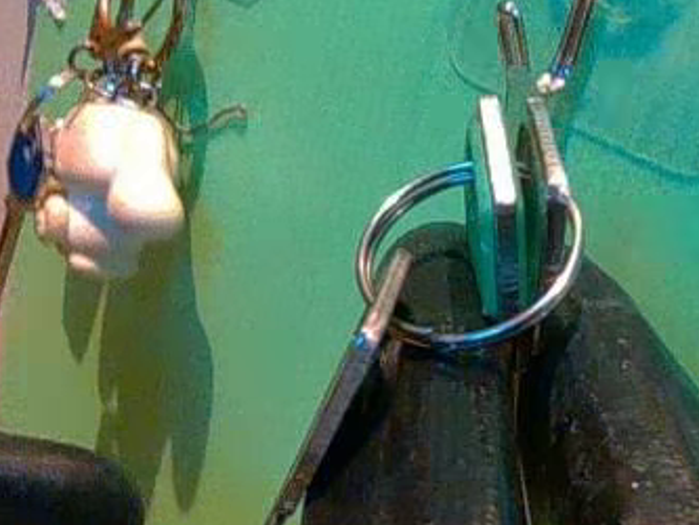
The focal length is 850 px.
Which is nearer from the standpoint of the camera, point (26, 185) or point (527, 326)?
point (527, 326)

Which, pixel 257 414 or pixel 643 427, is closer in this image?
pixel 643 427

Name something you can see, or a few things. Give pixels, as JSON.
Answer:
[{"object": "key ring", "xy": [464, 259]}]

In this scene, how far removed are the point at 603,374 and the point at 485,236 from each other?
0.018 meters

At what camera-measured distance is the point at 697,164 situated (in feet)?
0.343

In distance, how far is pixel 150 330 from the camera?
219 millimetres

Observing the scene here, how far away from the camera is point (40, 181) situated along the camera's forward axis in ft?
0.642

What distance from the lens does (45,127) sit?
0.642ft

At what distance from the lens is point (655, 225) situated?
11.0 cm

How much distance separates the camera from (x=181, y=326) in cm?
20.6

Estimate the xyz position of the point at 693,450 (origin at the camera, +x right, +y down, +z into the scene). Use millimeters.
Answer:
(27, 15, 63)

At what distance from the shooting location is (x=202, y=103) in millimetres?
192

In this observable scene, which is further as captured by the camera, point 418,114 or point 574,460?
point 418,114

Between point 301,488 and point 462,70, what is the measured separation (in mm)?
81

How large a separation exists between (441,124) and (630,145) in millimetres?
35

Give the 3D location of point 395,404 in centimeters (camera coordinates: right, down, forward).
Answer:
(0.4, 1.2, 7.0)

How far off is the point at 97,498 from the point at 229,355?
0.056 m

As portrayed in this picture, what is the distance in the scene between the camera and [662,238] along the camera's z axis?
0.109 meters
